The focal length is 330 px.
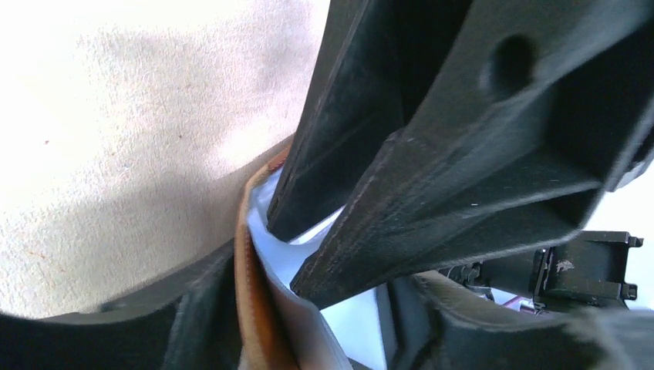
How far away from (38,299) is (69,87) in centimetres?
6.6

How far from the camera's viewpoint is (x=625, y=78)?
0.174ft

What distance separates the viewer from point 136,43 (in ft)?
0.367

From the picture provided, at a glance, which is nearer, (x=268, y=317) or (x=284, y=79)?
(x=268, y=317)

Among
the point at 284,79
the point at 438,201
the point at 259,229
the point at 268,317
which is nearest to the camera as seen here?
the point at 438,201

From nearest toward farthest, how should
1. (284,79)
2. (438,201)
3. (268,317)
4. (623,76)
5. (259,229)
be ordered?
(623,76) → (438,201) → (268,317) → (259,229) → (284,79)

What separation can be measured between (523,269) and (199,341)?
0.358m

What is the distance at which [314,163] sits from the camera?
98mm

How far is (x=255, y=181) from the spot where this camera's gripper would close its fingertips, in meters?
0.038

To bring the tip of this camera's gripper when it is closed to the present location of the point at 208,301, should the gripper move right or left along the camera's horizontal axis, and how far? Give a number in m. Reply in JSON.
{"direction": "left", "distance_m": 0.025}

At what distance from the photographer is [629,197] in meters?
0.517

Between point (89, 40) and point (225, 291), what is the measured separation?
8.9cm

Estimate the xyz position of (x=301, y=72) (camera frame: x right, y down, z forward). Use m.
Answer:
(-0.016, -0.059, 0.168)

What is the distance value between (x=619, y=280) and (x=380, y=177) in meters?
0.328

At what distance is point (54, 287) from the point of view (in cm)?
10.4

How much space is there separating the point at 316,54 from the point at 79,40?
0.104 meters

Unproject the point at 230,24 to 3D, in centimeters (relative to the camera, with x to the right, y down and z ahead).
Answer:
(-4.2, -6.8, 13.6)

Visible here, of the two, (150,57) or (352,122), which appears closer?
(352,122)

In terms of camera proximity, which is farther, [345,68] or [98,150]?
[98,150]

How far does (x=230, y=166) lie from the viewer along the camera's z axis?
0.476ft

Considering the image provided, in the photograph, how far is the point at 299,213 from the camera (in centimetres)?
11.0

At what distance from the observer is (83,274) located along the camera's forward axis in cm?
10.9

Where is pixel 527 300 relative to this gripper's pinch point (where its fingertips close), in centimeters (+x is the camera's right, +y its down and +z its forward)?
(20.2, 8.7, 17.8)

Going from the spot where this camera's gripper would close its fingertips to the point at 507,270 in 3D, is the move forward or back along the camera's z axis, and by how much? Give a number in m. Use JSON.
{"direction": "forward", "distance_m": 0.208}

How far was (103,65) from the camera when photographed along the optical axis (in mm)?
106

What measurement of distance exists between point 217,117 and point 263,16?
5.1 centimetres

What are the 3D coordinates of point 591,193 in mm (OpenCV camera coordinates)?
(58, 1, 74)
